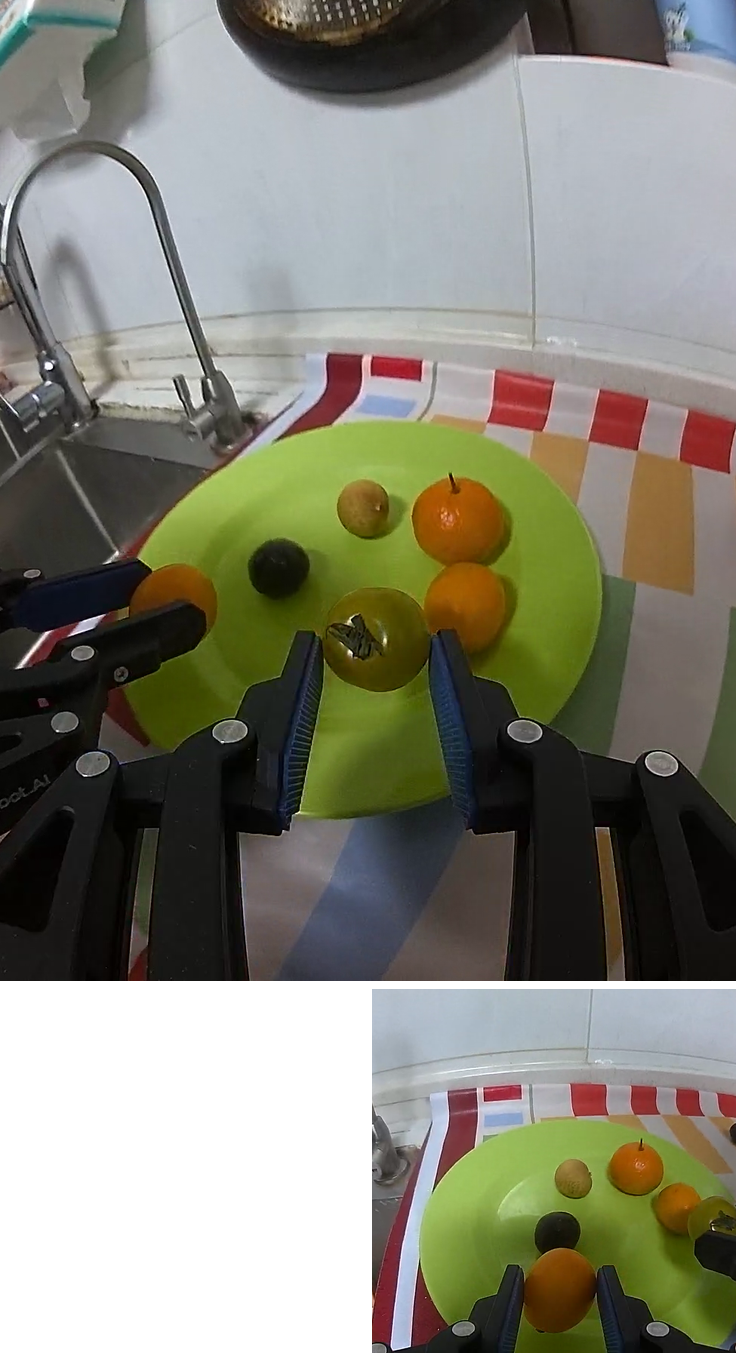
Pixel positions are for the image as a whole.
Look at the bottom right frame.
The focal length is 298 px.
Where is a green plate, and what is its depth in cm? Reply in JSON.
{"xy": [467, 1218], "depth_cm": 18.9}
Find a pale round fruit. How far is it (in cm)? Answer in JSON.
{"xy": [573, 1179], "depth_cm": 20.4}
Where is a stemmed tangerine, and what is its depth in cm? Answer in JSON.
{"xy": [636, 1167], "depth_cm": 20.3}
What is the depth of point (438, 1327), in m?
0.147
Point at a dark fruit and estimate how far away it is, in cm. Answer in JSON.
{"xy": [557, 1232], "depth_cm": 16.9}
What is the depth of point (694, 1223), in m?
0.139
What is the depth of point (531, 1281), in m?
0.116
